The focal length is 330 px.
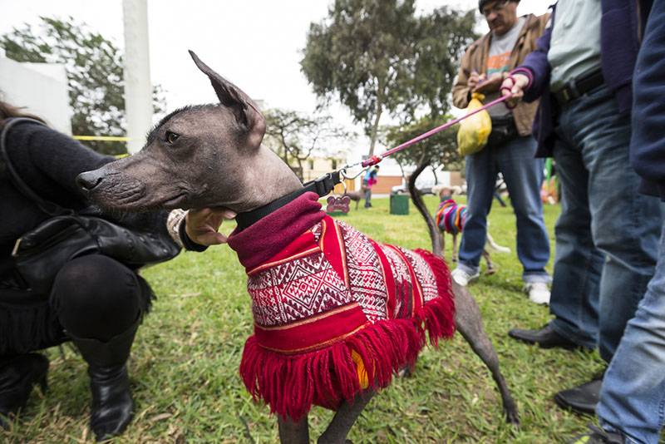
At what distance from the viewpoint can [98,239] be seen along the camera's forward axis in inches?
54.1

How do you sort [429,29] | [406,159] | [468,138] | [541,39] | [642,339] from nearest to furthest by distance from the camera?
[642,339]
[541,39]
[468,138]
[429,29]
[406,159]

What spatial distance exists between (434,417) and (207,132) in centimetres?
150

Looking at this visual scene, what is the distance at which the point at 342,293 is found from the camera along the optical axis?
890 millimetres

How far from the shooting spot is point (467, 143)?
2.23 meters

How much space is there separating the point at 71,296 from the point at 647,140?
6.72 feet

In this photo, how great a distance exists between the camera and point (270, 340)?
36.9 inches

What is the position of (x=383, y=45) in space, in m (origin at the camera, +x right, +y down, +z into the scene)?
(2.46, -8.52, 15.99)

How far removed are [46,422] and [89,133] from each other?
20437 millimetres

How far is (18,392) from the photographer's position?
1467mm

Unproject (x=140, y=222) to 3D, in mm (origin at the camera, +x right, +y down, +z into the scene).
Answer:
(-889, 2, 1533)

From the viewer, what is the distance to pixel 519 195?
271 cm

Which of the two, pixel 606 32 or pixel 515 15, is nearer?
pixel 606 32

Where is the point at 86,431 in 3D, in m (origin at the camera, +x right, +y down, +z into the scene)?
(-1.00, 0.85, 1.35)

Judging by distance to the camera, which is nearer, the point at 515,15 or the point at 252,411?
the point at 252,411

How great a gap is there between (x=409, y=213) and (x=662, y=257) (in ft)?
28.1

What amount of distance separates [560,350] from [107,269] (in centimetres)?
245

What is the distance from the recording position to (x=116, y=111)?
704 inches

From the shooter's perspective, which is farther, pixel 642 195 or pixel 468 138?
pixel 468 138

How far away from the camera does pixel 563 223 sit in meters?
1.96

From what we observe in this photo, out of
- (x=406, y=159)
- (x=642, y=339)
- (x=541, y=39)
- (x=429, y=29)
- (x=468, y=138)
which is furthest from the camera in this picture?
(x=406, y=159)

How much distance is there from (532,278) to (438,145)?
20.4 m

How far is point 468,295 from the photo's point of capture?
160 cm
